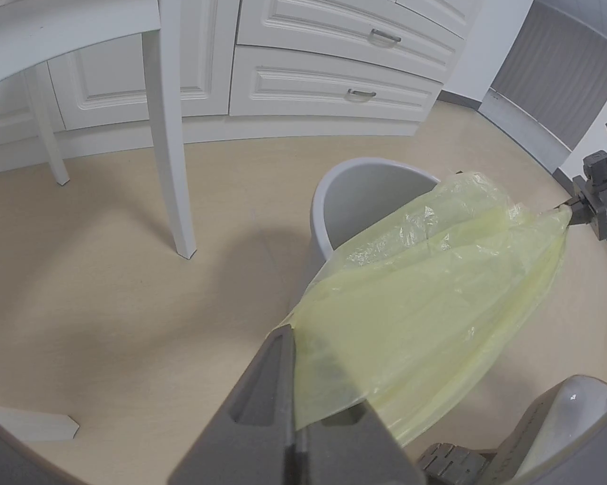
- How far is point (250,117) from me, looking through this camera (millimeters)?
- The camera is 588 mm from point (250,117).
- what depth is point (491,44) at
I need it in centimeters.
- That's 125.1 cm.
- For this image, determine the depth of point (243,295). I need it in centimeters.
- About 39.4 cm from the camera.
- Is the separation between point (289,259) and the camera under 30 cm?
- No
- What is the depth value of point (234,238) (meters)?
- It's 0.452 m away.
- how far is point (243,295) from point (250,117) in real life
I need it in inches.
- It comes to 18.2 in.
